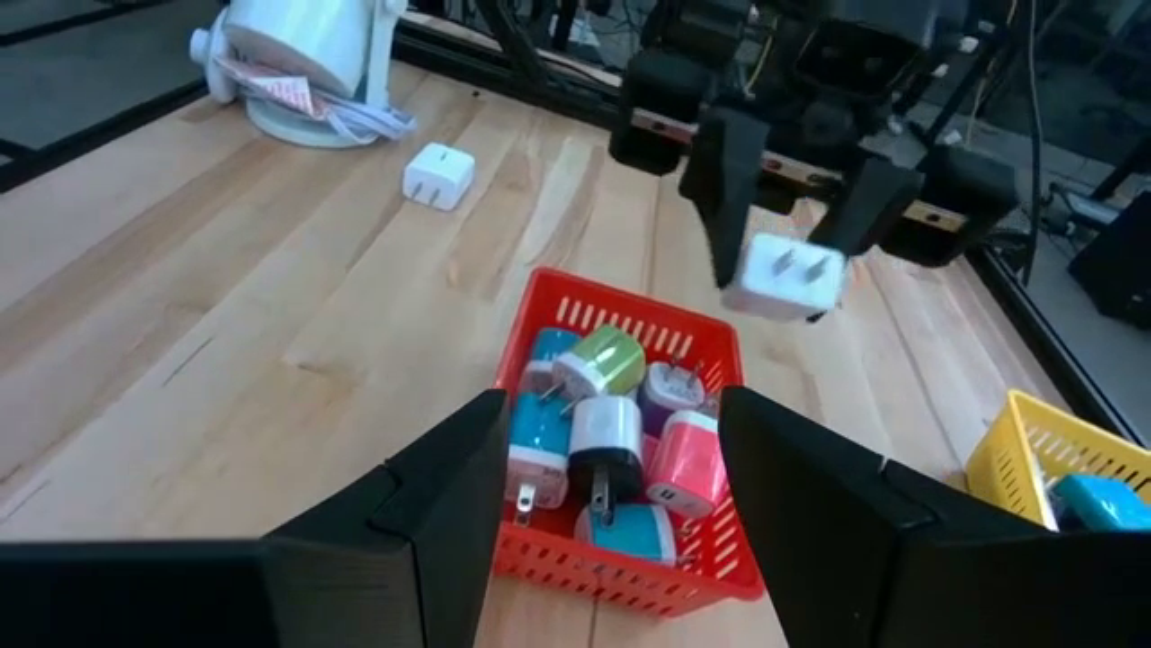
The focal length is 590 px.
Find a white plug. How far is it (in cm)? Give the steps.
Pixel: (441, 170)
Opposite edges: (408, 165), (469, 187)
Span in the image = √((469 − 408)² + (187 − 165)²) = 65 px
Physical span ≈ 4.5 cm
Distance = focal length × physical span ÷ span in the image = 590 × 4.5 ÷ 65 = 40.8 cm
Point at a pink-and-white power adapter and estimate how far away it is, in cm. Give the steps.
Pixel: (686, 470)
Opposite edges: (674, 512), (711, 416)
Span in the image = √((711 − 674)² + (512 − 416)²) = 103 px
Physical span ≈ 4.2 cm
Distance = focal length × physical span ÷ span in the image = 590 × 4.2 ÷ 103 = 24.1 cm
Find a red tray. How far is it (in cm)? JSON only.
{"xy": [569, 303], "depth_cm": 31.2}
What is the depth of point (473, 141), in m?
0.524
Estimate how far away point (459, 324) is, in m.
0.345
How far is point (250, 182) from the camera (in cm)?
39.3
